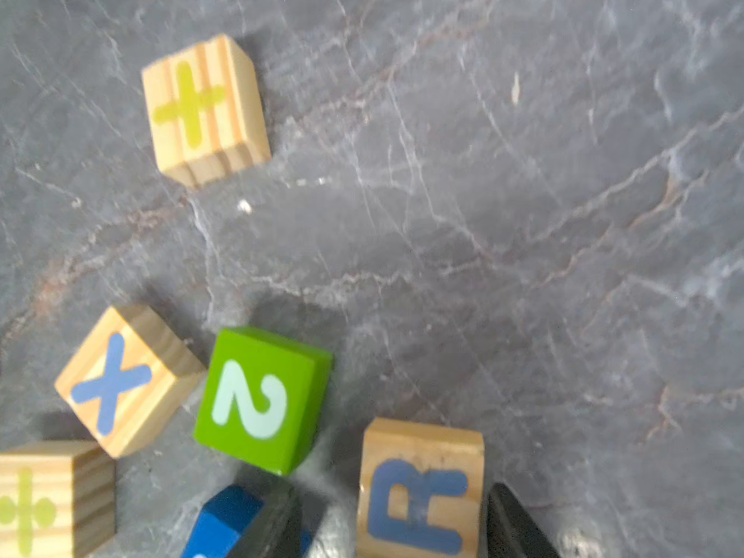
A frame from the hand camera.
If y coordinates were measured upward from the bottom edge of the photo, which of the plus-sign block at (203, 98) or the green cube at (259, 423) would have the smaller y?
Answer: The green cube
If paint floods the photo upward from the bottom, does the blue cube at (229, 512) stay clear of it longer than the green cube at (259, 423)?
Answer: No
